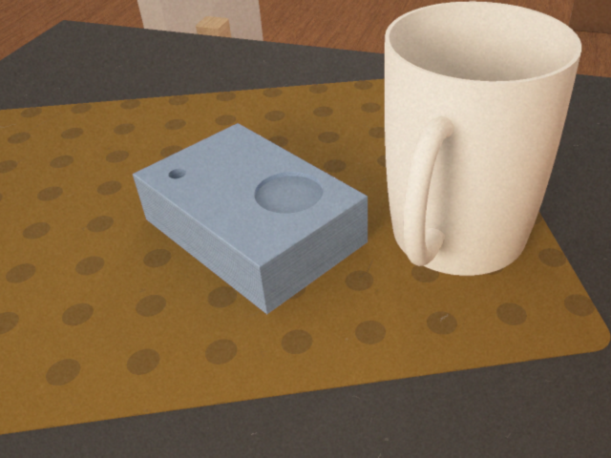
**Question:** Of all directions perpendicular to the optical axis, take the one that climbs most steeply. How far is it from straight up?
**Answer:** about 40 degrees

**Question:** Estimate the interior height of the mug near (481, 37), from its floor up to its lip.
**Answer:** about 4.5 inches

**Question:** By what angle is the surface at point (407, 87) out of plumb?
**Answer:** about 0 degrees

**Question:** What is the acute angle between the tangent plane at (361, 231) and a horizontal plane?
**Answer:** about 90 degrees

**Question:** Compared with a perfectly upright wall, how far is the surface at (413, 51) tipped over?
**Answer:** about 0 degrees

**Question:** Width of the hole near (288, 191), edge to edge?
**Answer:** about 1.5 inches

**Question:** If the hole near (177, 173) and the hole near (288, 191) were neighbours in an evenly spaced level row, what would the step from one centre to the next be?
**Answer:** about 2.7 inches

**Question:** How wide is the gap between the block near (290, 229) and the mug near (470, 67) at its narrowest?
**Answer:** about 0.5 inches

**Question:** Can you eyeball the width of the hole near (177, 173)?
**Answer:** about 0.4 inches

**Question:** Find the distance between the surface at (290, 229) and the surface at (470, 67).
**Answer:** about 5.4 inches

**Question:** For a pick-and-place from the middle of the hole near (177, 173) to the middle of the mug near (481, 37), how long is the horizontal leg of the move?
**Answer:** about 6.4 inches

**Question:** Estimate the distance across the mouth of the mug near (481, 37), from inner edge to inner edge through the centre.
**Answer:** about 3.4 inches

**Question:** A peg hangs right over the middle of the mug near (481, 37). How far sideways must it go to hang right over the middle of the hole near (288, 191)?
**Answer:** about 3.9 inches

